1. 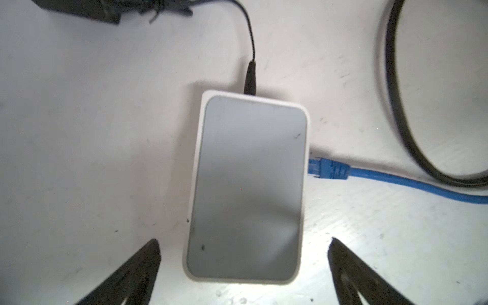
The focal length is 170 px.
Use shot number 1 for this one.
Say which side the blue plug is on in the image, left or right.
right

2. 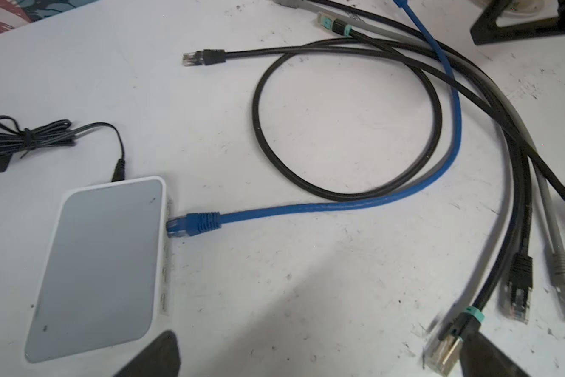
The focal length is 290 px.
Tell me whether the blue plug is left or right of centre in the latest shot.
left

